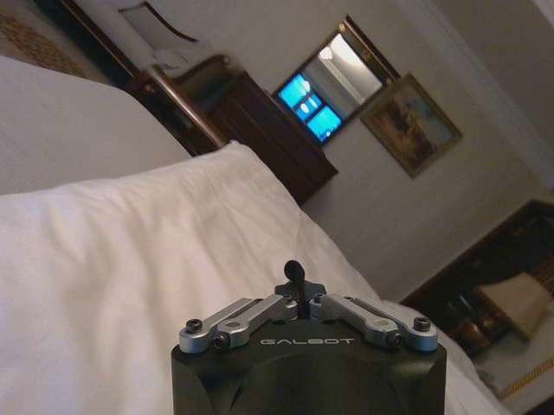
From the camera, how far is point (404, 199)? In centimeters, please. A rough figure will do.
344 cm.

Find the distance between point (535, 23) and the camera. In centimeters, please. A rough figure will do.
230 cm.

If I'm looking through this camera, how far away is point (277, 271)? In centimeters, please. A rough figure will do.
61 cm.

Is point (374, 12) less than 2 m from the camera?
No.

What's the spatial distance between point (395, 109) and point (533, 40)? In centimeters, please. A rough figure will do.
112 cm.

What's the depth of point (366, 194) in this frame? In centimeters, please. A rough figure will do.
345 cm.

